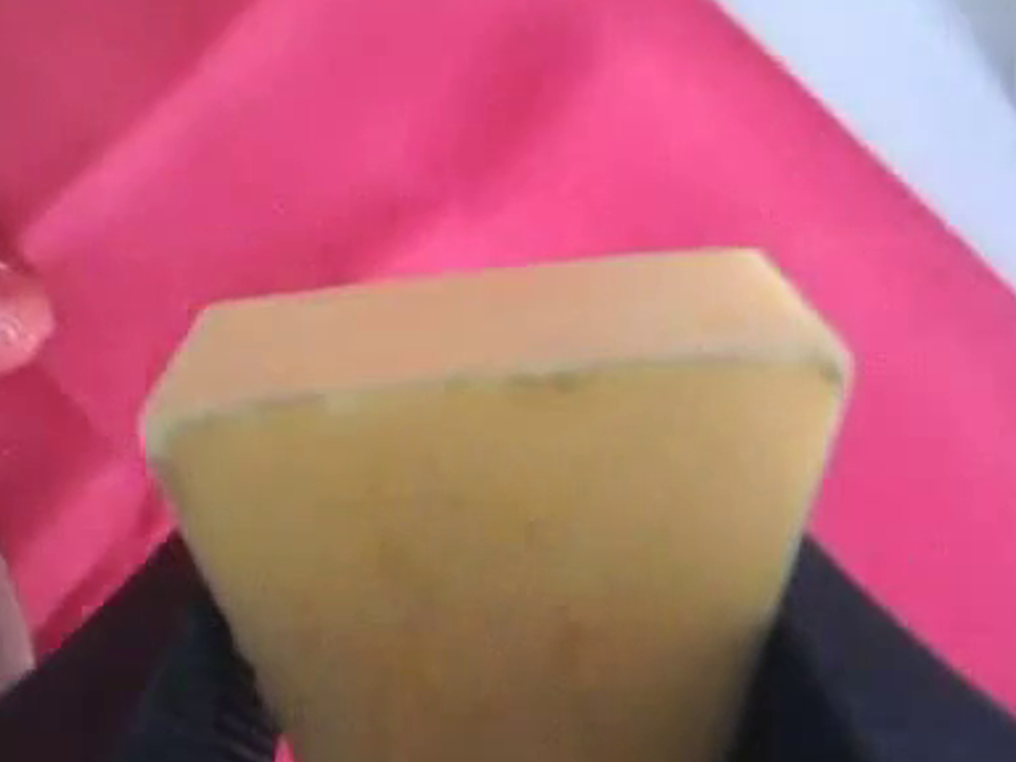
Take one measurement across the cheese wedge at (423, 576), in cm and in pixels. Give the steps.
True size ≈ 3.8 cm
Endpoints: (207, 576), (787, 576)
Size in pixels = 787 - 207 = 580 px
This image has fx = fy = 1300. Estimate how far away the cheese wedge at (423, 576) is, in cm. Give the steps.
Depth = focal length * true size / size in pixels = 1300 * 3.8 / 580 = 8.5 cm
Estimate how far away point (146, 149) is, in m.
0.230
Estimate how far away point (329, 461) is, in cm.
8.1
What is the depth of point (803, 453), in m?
0.082
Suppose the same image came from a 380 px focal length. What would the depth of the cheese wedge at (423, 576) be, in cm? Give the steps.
Depth = focal length * true size / size in pixels = 380 * 3.8 / 580 = 2.5 cm
